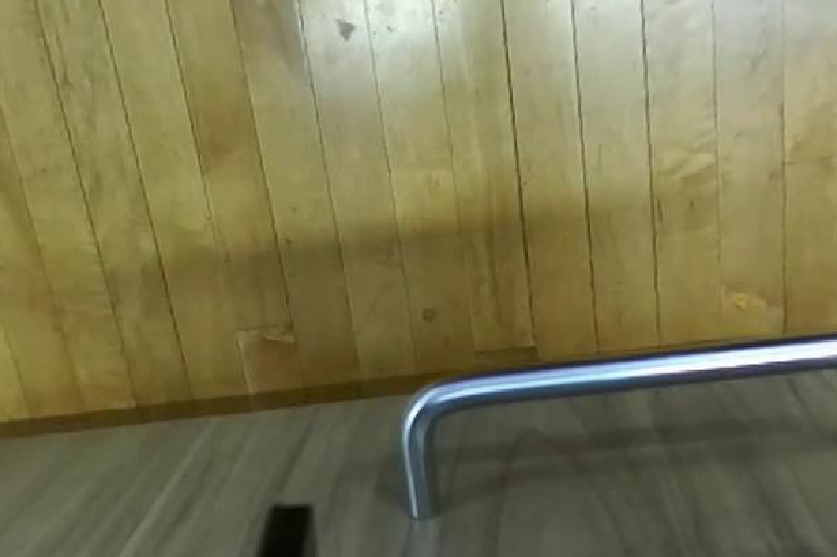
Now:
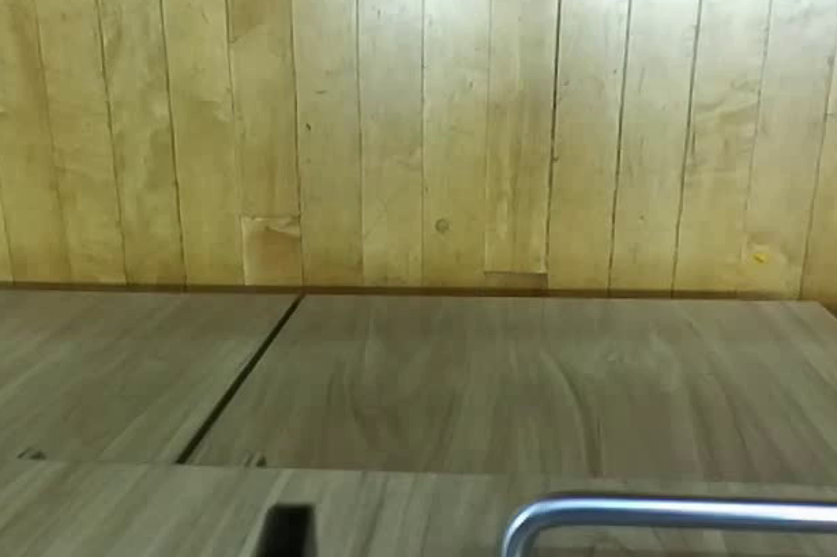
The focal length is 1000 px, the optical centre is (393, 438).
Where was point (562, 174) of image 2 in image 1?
[536, 253]
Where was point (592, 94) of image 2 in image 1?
[554, 177]
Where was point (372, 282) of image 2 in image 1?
[369, 375]
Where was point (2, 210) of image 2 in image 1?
[11, 355]
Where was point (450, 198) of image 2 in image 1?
[432, 288]
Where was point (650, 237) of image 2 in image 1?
[631, 299]
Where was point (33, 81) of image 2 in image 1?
[24, 233]
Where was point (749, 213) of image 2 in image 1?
[722, 265]
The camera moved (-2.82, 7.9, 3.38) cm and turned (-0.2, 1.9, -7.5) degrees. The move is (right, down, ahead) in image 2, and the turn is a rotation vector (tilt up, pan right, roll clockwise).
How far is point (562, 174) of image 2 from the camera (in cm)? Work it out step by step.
Same point in image 1: (536, 253)
Lens distortion: small
Without the rotation = (536, 253) rotated by (0.2, -1.9, 7.5) degrees = (525, 268)
Shift in y = 268 - 174 = 94 px
Pixels from centre = 268 - 438 = -170 px
Depth = (focal length * move down - pixels from centre * move ahead) / shift = (1000 * 7.9 - (-170) * 3.38) / 94 = (7900 - (-574.6)) / 94 = 8474.6 / 94 = 90.2 cm
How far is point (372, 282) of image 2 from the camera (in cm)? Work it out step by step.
Same point in image 1: (369, 375)
Lens distortion: small
Without the rotation = (369, 375) rotated by (0.2, -1.9, 7.5) degrees = (345, 367)
Shift in y = 367 - 282 = 85 px
Pixels from centre = 367 - 438 = -71 px
Depth = (focal length * move down - pixels from centre * move ahead) / shift = (1000 * 7.9 - (-71) * 3.38) / 85 = (7900 - (-239.98)) / 85 = 8139.98 / 85 = 95.8 cm
